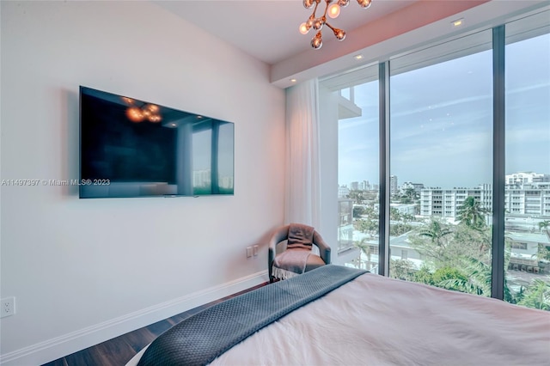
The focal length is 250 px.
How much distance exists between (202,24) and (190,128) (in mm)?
1106

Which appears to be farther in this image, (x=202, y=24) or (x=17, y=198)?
(x=202, y=24)

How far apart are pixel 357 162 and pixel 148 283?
267 centimetres

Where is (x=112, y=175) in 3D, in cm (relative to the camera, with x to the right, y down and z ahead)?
(-125, -6, 193)

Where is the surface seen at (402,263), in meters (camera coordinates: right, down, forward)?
(1.45, 0.91, 2.85)

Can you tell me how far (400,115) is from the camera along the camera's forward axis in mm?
2887

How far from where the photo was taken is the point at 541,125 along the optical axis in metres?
2.17

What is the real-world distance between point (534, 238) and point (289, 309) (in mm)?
2390

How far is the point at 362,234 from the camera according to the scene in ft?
10.4

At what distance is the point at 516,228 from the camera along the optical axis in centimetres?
225

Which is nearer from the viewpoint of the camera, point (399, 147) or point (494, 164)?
point (494, 164)

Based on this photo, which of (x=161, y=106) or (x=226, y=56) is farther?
(x=226, y=56)

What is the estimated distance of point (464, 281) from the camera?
2.49m

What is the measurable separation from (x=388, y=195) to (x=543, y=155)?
1310 mm

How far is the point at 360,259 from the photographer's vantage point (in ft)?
10.4

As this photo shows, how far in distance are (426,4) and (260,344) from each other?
2.82 meters

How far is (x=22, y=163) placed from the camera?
5.47 ft

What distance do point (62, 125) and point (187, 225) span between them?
128cm

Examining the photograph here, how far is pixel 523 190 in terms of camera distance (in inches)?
87.3

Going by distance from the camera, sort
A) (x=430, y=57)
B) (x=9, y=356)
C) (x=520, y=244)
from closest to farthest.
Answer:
(x=9, y=356) → (x=520, y=244) → (x=430, y=57)

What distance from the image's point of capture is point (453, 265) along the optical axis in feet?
8.40

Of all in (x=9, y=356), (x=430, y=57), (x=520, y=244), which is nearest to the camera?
(x=9, y=356)

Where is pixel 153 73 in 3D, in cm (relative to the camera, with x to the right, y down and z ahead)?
(-111, -100, 229)
